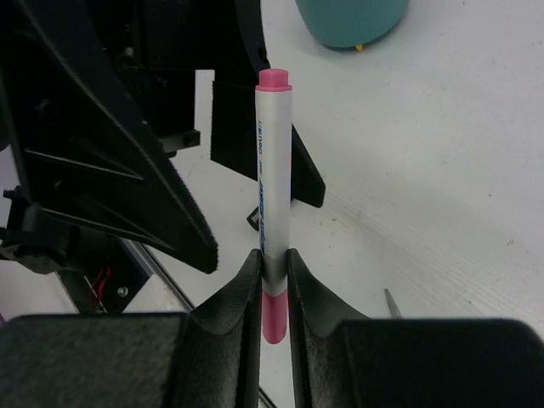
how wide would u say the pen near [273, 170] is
12 mm.
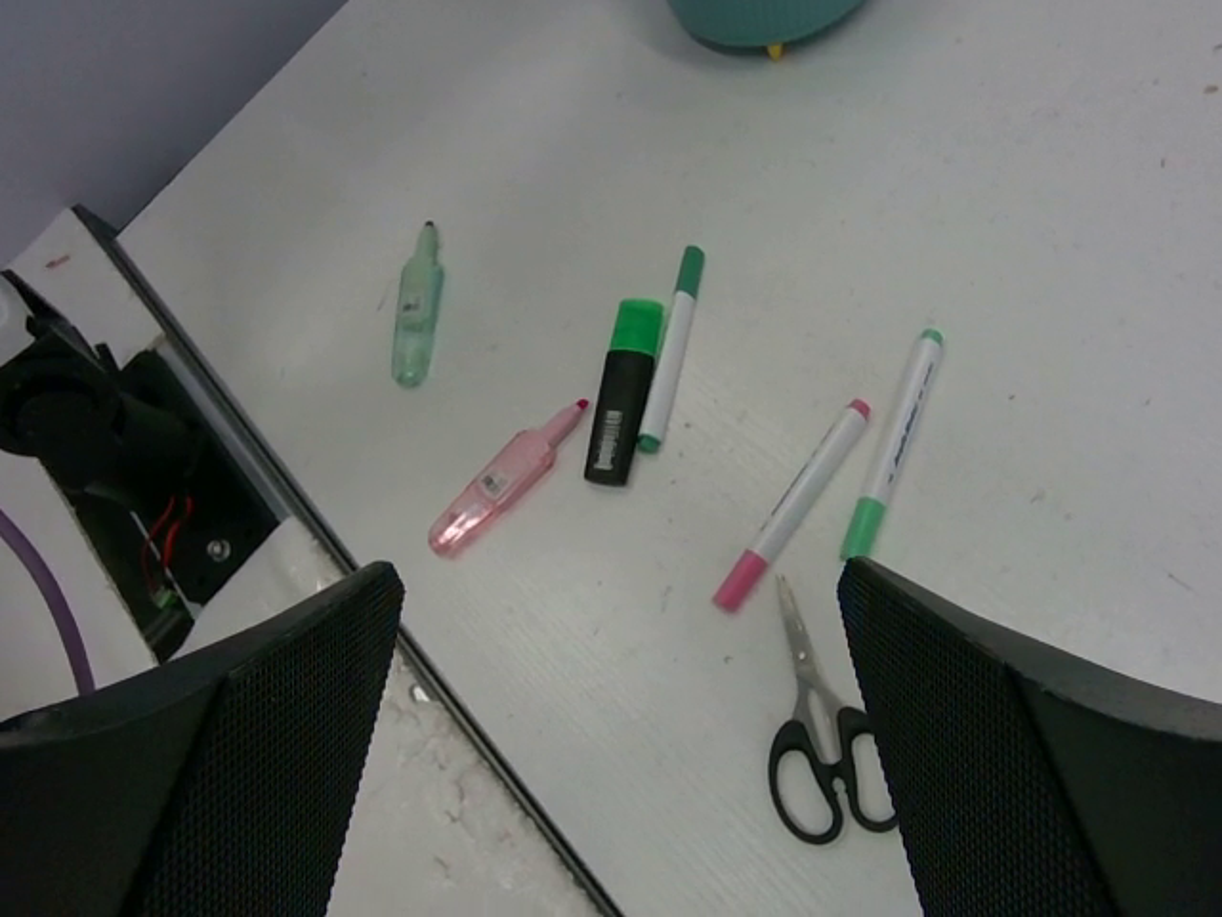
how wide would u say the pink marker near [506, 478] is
27 mm.
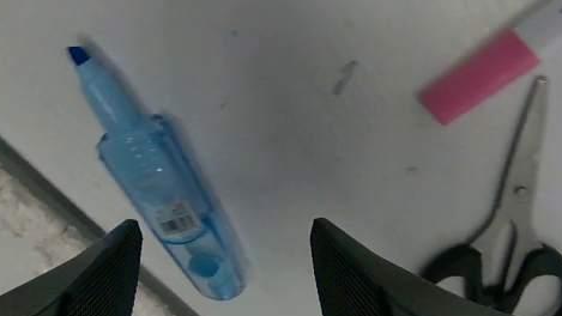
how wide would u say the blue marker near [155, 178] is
27 mm.
